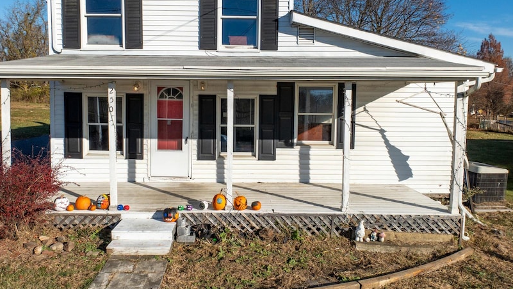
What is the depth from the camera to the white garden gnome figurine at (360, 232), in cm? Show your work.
Edges: (360, 220), (360, 242)
Real span across the line of sight ≈ 35.3 cm
Apparent span = 242 - 220 = 22 px
Focal length ≈ 300 px
Distance = focal length × real span / apparent span = 300 × 35.3 / 22 = 481.4 cm
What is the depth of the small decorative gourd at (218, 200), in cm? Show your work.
Edges: (222, 188), (222, 210)
Real span across the line of sight ≈ 36.6 cm
Apparent span = 210 - 188 = 22 px
Distance = focal length × real span / apparent span = 300 × 36.6 / 22 = 499.1 cm
